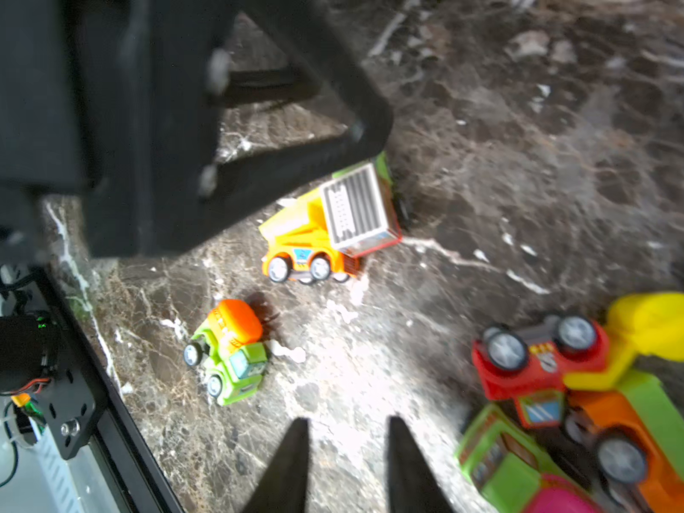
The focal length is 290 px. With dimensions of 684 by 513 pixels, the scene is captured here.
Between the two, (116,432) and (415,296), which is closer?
(415,296)

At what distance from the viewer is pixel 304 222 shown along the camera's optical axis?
0.139 metres

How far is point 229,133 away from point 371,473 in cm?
22.1

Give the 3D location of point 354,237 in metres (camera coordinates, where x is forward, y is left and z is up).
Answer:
(0.124, -0.005, 0.008)

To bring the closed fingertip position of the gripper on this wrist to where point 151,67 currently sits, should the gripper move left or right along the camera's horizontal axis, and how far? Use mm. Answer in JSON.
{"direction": "left", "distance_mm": 31}

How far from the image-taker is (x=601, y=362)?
0.308 ft

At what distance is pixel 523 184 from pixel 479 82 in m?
0.053

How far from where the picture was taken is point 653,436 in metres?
0.088

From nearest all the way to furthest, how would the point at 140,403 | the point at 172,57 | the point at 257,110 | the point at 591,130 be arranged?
the point at 172,57, the point at 591,130, the point at 257,110, the point at 140,403

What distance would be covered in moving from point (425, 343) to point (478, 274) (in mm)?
40

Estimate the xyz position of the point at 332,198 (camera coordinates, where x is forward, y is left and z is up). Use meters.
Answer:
(0.128, 0.004, 0.024)

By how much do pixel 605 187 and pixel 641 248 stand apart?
2.6 cm

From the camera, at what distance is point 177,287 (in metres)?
0.220

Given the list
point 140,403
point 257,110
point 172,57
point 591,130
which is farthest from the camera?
point 140,403

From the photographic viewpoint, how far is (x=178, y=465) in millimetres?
204

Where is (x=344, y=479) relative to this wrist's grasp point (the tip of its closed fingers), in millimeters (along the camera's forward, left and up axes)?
(60, 0, -60)

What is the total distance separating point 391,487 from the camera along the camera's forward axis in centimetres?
8.1

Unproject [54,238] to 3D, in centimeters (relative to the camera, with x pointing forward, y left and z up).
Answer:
(30.2, 30.1, 1.8)

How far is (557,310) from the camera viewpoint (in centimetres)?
12.2

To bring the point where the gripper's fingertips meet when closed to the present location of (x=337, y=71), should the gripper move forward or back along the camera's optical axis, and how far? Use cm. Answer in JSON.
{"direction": "back", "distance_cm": 2.1}

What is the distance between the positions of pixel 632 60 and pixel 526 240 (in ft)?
0.256

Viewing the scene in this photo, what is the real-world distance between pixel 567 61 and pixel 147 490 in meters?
0.360

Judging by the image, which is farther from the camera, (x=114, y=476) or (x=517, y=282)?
(x=114, y=476)

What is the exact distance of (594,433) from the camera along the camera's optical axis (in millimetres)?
93

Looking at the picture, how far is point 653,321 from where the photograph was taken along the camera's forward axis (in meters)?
0.091

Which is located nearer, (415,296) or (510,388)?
(510,388)

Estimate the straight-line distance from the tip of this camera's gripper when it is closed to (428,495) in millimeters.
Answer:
38
